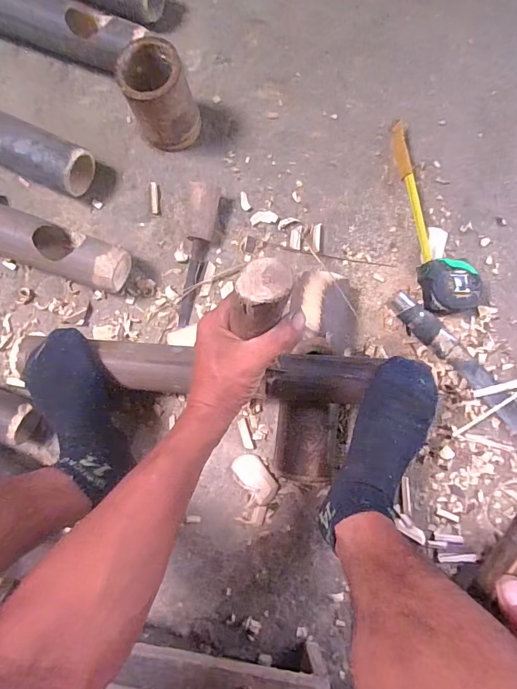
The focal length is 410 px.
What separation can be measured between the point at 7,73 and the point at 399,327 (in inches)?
27.99

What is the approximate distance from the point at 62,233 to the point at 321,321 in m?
0.38

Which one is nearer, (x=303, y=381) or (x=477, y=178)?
(x=303, y=381)

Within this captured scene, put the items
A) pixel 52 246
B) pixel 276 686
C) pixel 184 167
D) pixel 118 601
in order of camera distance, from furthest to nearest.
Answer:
pixel 184 167 → pixel 52 246 → pixel 276 686 → pixel 118 601

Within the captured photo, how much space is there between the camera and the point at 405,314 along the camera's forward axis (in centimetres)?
57.4

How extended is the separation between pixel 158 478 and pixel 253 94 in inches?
23.47

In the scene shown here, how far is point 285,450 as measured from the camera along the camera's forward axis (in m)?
0.53

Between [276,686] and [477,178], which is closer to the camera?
[276,686]

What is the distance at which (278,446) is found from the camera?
0.55 m

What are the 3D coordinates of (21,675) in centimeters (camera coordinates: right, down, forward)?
(-13.8, 19.3, 23.7)

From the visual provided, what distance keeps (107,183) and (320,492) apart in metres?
0.55

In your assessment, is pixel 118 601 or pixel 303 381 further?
pixel 303 381

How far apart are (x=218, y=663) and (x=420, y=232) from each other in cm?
61.1

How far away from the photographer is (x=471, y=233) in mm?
623

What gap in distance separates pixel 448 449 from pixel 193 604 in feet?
1.35

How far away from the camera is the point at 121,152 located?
2.058 ft

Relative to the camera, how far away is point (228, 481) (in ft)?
1.87

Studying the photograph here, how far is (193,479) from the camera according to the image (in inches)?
13.84

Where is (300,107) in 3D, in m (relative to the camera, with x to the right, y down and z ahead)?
(0.066, -0.373, 0.641)

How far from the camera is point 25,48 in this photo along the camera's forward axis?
2.058 ft

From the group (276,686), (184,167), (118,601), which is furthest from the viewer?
(184,167)

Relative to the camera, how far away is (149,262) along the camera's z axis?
603mm

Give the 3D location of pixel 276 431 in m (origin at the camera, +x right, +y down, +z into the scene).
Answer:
(0.025, 0.124, 0.576)
